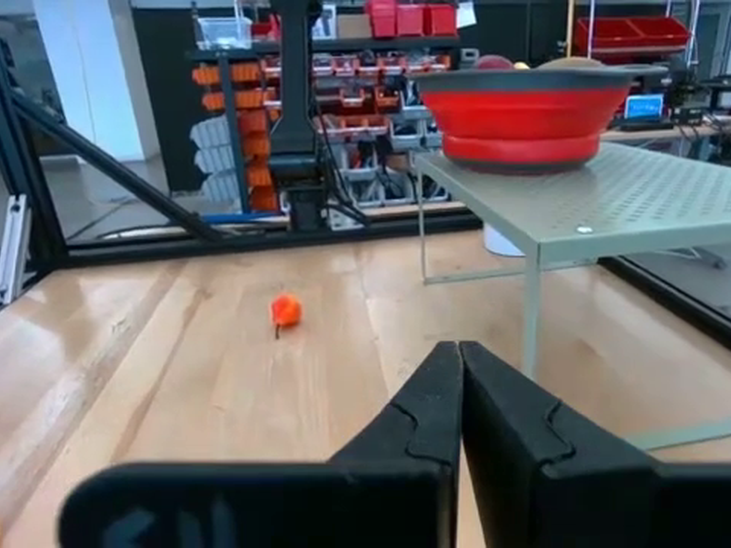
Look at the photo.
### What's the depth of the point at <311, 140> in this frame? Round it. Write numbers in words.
Seventy centimetres.

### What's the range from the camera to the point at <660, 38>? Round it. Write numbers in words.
Four hundred forty-three centimetres.

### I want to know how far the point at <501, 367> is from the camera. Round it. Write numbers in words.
Nine centimetres.

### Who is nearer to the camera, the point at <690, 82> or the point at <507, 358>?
The point at <507, 358>.

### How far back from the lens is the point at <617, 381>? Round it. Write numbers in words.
Thirty-eight centimetres.

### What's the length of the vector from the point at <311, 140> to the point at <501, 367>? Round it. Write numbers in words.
Sixty-six centimetres.

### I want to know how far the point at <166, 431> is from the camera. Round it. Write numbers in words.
Thirty-eight centimetres.

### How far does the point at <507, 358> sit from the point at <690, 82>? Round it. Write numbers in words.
Three hundred twenty-five centimetres.

